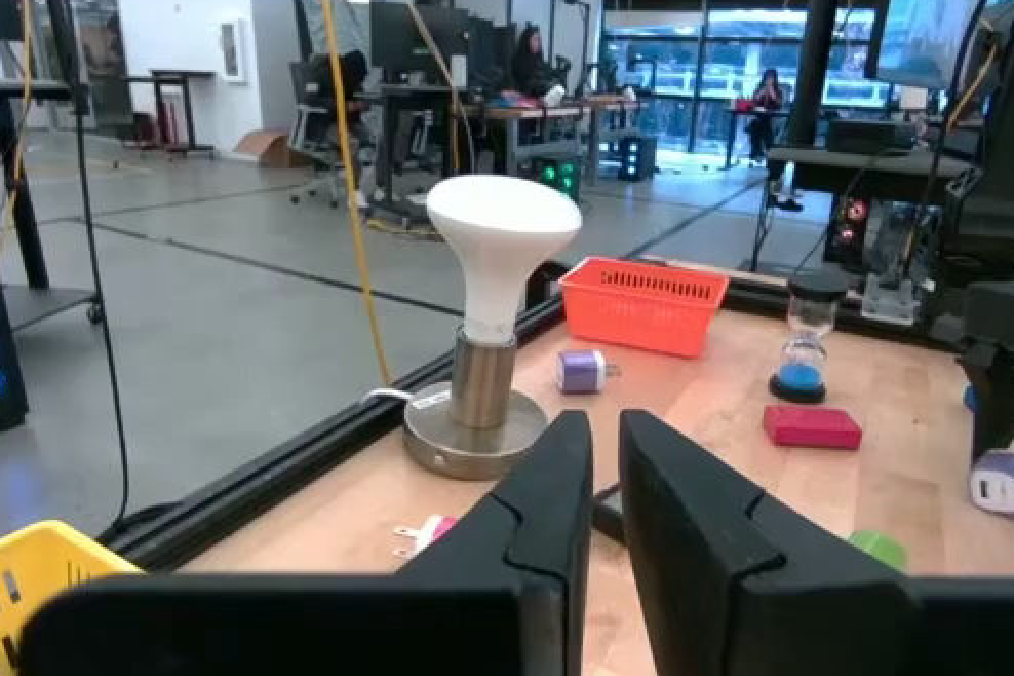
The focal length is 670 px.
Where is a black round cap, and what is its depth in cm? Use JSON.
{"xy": [824, 286], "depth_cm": 52.3}
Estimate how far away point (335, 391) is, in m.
2.180
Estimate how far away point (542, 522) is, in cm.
6.8
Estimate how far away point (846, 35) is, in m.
1.090
